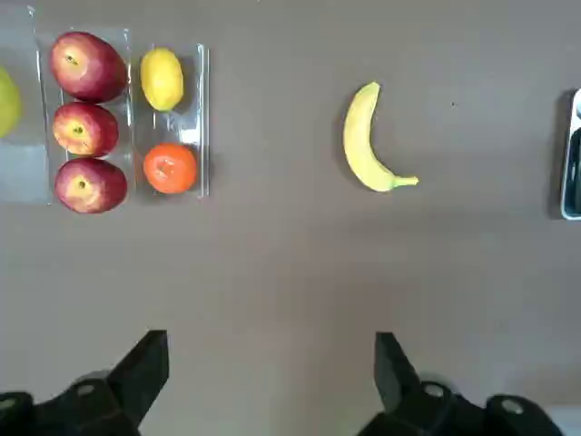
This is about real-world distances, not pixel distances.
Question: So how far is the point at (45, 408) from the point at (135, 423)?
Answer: 2.6 cm

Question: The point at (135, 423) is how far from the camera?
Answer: 11.1 cm from the camera.

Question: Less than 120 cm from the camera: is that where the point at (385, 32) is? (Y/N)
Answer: Y

